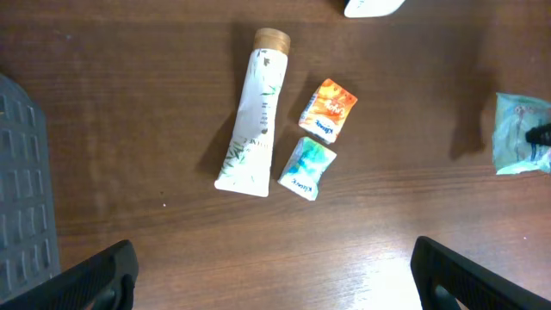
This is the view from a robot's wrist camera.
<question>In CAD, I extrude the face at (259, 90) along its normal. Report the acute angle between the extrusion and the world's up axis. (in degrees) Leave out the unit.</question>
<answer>33</answer>
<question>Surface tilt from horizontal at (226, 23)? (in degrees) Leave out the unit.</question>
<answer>0</answer>
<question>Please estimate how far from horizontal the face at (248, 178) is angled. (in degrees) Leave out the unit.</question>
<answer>23</answer>
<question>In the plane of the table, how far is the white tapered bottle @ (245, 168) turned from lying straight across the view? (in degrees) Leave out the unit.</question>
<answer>79</answer>
